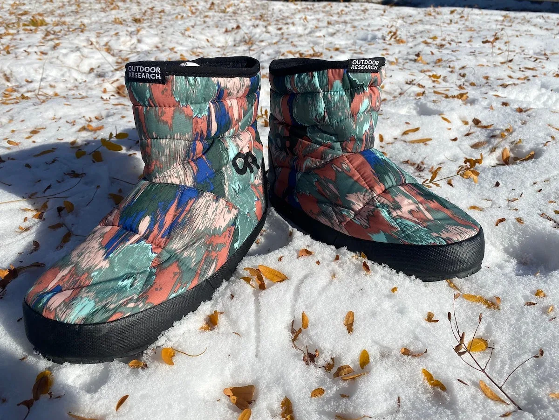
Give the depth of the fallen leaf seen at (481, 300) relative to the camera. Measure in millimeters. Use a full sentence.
The camera is separated from the fallen leaf seen at (481, 300) by 447 millimetres.

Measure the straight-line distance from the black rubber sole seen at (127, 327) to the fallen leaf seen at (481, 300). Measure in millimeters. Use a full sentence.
From the black rubber sole seen at (127, 327) to the fallen leaf seen at (481, 300) it is 311 millimetres.

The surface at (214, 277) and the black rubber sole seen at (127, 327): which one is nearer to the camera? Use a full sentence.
Between the surface at (214, 277) and the black rubber sole seen at (127, 327), the one that comes first in depth is the black rubber sole seen at (127, 327).

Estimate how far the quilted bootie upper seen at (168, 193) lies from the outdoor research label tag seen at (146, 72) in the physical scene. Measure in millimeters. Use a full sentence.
In the real scene, the outdoor research label tag seen at (146, 72) and the quilted bootie upper seen at (168, 193) are separated by 107 millimetres, point to point.

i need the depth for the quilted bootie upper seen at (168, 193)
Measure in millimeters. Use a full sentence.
The distance between the lens and the quilted bootie upper seen at (168, 193) is 446 millimetres.

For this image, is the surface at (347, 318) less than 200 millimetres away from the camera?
no

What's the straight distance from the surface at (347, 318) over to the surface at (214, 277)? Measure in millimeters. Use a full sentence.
Measured point to point, the surface at (347, 318) and the surface at (214, 277) are 126 millimetres apart.

